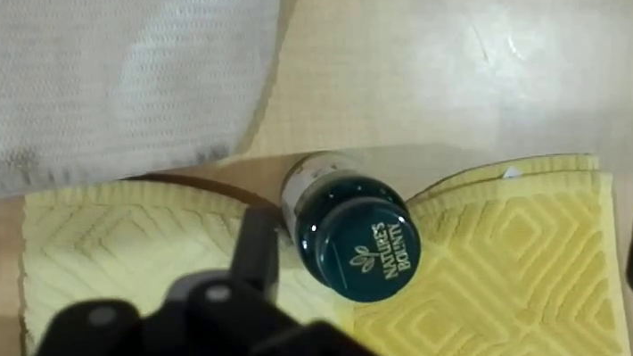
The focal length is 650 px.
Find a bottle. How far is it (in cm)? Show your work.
Position in the image: (349, 223)
Endpoints: (314, 275), (382, 182)
Size in the image = √((382 − 314)² + (275 − 182)²) = 115 px
Real size ≈ 4.7 cm
Distance = focal length × real size ÷ size in the image = 650 × 4.7 ÷ 115 = 26.6 cm
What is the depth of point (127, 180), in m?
0.32
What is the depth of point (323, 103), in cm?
34.4
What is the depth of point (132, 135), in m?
0.31
